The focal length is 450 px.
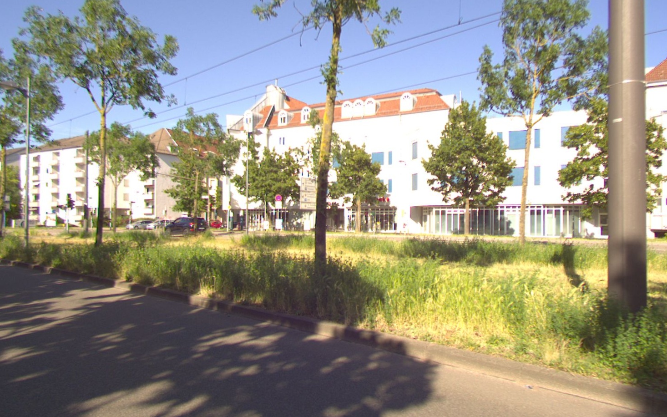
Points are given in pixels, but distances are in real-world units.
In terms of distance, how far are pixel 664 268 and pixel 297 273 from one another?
9.53 meters

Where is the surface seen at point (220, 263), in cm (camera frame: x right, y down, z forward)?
(-218, 105, 892)

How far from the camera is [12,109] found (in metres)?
21.0

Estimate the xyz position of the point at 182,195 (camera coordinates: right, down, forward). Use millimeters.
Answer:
(-17671, -1493, 54501)

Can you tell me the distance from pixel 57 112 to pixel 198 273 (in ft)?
50.1

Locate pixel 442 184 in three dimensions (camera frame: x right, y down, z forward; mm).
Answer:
(8950, -1944, 36750)

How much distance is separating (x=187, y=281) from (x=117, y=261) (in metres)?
2.96

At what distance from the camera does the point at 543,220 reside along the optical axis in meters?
40.2

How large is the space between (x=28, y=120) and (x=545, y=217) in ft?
126

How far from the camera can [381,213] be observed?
2151 inches

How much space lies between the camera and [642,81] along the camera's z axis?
4029 mm

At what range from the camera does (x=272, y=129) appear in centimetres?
6359

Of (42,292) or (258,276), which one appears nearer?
(258,276)

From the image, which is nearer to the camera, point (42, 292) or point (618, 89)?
point (618, 89)

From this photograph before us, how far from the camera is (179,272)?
9.04 metres

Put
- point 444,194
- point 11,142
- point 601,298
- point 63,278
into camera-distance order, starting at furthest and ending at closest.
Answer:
1. point 444,194
2. point 11,142
3. point 63,278
4. point 601,298

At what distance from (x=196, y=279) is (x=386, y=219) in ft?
153

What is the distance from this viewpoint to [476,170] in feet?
103

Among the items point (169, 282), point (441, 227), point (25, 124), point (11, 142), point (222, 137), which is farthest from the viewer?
point (441, 227)

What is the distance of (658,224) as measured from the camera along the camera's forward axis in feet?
118

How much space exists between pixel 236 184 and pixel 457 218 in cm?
2658

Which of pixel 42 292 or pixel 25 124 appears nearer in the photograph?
pixel 42 292

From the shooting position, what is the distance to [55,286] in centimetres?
1048
